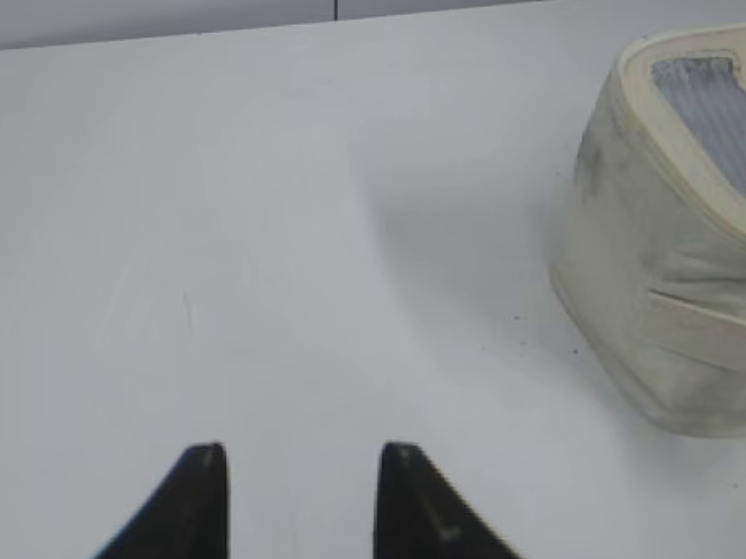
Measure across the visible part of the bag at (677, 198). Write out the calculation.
True size: about 19.1 cm
Edges: (677, 35), (677, 431)
Size in the image = 431 - 35 = 396 px
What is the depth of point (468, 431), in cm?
41.7
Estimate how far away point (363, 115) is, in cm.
61.0
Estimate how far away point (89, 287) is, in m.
0.499
